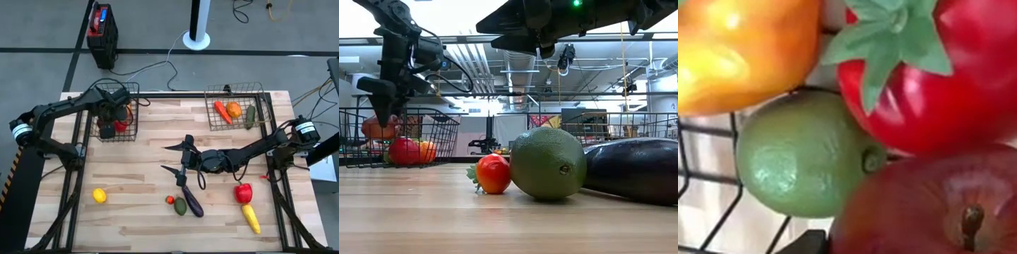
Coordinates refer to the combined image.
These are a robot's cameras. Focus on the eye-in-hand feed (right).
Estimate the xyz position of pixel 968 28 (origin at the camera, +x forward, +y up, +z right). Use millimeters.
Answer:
(122, 24, 30)

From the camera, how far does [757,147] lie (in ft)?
0.593

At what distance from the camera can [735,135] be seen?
0.765ft

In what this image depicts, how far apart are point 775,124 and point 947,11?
0.079 m

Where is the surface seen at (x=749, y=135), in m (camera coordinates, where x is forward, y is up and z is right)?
(0.184, -0.003, -0.034)

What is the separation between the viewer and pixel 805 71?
0.166 metres

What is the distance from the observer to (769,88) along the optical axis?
0.159 metres

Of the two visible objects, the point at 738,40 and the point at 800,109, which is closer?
the point at 738,40

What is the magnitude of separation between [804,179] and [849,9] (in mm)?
60

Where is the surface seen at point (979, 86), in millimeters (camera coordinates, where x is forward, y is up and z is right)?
(125, 10, 34)

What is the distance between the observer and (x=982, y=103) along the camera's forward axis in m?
0.127

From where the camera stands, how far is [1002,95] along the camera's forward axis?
0.126 m

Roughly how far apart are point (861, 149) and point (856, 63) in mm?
42

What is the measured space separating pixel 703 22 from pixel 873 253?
8.6cm

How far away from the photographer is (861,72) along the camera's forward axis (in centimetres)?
14.0

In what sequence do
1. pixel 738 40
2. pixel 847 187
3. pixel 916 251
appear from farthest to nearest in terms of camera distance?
1. pixel 847 187
2. pixel 738 40
3. pixel 916 251

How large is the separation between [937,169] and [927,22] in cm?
3.8

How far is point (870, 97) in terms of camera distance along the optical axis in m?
0.133

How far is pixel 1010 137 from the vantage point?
0.449 ft

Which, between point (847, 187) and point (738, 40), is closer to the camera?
point (738, 40)

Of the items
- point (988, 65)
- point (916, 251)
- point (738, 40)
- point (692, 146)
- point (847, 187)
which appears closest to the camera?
point (916, 251)

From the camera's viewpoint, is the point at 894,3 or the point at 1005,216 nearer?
the point at 1005,216

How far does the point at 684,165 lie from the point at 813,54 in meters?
0.113
